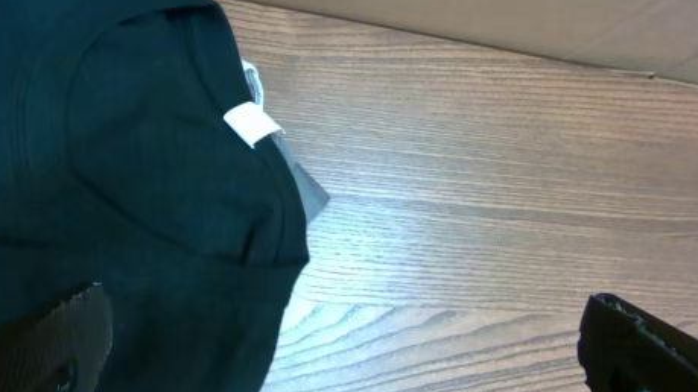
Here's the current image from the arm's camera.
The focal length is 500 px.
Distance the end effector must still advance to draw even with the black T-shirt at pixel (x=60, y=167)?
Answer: 14.6 cm.
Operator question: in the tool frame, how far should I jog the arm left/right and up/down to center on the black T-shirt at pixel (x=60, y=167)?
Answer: Left by 14.6 cm / down by 5.2 cm.
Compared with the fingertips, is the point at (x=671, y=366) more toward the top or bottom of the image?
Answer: Bottom.
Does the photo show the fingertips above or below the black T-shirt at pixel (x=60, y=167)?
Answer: Below.
